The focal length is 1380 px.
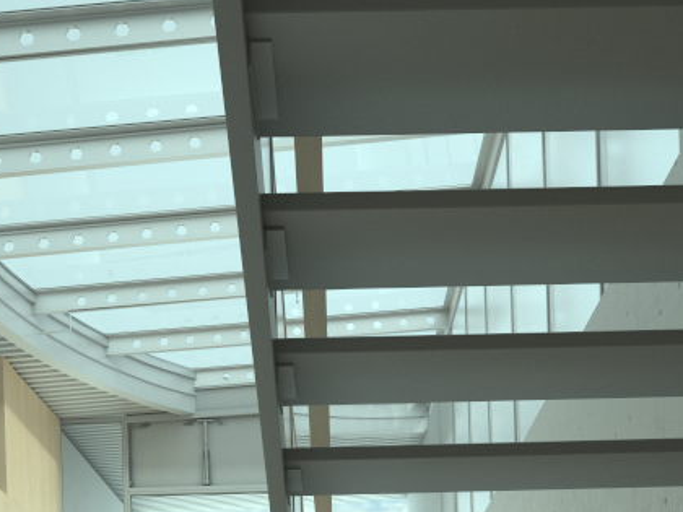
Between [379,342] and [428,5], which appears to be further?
[379,342]

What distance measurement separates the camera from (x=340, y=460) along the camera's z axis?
4025mm

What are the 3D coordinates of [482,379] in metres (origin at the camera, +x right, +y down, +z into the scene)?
(0.38, 0.31, 3.87)

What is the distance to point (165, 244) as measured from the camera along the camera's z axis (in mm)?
13756

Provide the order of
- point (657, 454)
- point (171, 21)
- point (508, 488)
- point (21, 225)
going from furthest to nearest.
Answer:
point (21, 225)
point (171, 21)
point (508, 488)
point (657, 454)

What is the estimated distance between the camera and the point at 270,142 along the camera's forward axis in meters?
4.64

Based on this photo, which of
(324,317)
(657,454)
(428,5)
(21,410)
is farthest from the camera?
(21,410)

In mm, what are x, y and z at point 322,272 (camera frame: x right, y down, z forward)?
(-45, 40, 3561)

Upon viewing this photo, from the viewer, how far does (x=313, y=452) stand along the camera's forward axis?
13.2ft

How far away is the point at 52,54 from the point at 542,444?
21.2 ft

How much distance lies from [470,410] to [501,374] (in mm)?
10351

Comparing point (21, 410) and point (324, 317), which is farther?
point (21, 410)

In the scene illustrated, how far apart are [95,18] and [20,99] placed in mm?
1257

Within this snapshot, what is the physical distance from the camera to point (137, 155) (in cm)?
1142

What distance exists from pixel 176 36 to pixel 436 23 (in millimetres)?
7112

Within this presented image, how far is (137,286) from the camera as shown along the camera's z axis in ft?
48.2

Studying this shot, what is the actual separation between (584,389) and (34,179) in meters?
8.77

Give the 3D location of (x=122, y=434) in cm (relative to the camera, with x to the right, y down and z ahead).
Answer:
(-272, 210, 1762)

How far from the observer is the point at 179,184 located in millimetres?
12511

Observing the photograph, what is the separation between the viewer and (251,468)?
1755 centimetres

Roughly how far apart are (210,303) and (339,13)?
12773 mm

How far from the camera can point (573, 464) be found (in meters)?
4.14

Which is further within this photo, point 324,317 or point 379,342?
point 324,317
